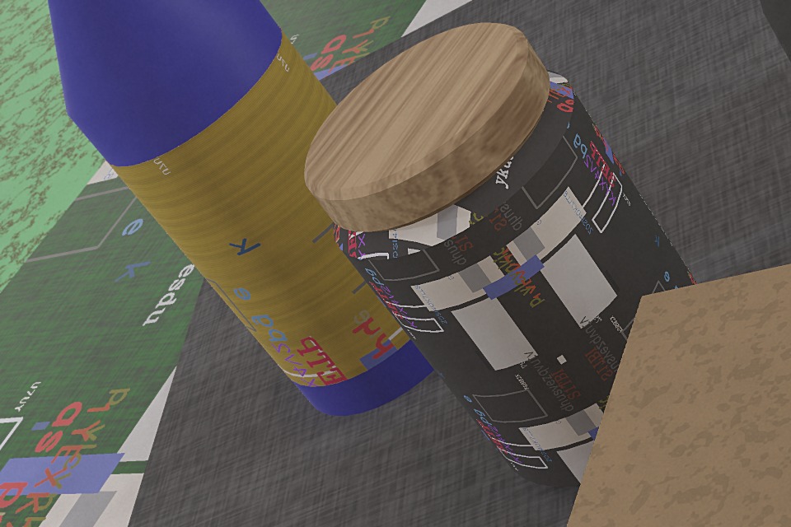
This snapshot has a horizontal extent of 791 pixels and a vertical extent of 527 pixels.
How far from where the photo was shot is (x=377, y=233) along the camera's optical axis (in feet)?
1.326

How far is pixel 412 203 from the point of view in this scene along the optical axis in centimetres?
39.0

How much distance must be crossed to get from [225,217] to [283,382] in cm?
10.6

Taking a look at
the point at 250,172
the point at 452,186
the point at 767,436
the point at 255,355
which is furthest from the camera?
the point at 255,355

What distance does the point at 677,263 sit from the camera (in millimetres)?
434

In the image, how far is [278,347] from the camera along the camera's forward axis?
53.1cm

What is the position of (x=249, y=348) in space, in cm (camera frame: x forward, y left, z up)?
(61.7, 5.6, -3.3)

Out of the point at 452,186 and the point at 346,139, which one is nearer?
the point at 452,186

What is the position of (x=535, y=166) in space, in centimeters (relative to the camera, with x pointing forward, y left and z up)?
(39.2, -3.4, 2.4)

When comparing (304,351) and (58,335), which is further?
(58,335)

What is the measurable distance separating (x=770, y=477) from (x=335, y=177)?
0.139m

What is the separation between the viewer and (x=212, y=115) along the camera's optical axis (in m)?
0.478

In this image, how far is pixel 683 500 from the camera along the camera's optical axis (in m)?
0.329

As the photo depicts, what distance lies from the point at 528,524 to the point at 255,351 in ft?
0.630

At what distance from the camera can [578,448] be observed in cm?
42.9

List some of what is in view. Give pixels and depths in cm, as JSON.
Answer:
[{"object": "jar", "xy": [495, 235], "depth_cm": 39.3}]

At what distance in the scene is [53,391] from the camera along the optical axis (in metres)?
0.693

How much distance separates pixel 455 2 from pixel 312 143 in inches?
13.76
